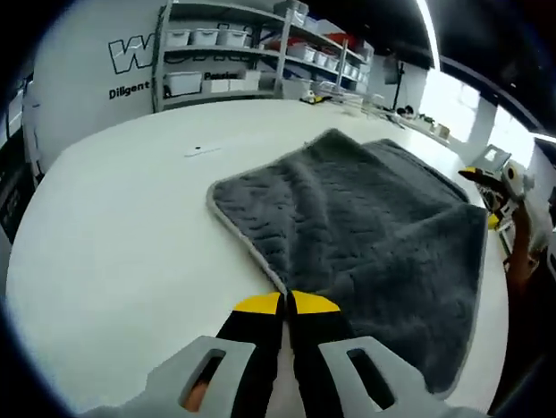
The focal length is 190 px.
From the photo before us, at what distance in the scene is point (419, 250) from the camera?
0.486 ft

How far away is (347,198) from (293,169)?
0.273 feet

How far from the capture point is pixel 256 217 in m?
0.18

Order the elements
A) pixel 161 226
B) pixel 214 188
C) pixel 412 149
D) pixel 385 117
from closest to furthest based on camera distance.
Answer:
pixel 161 226
pixel 214 188
pixel 412 149
pixel 385 117

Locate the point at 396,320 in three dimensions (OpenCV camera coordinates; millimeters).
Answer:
(83, 80, 97)

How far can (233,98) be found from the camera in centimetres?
237.7

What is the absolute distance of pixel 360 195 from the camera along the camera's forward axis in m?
0.23

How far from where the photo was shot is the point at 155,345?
0.08 m

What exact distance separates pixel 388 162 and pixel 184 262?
1.364ft

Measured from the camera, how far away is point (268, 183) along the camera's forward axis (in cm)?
22.7

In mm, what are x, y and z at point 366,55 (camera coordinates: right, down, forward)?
(2262, -3974, 3287)

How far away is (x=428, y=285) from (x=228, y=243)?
187 mm

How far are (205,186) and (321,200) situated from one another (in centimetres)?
14.4

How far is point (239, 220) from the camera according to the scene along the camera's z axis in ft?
0.59

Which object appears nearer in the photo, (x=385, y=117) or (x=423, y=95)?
(x=385, y=117)

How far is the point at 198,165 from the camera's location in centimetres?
27.3

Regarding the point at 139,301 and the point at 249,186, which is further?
the point at 249,186
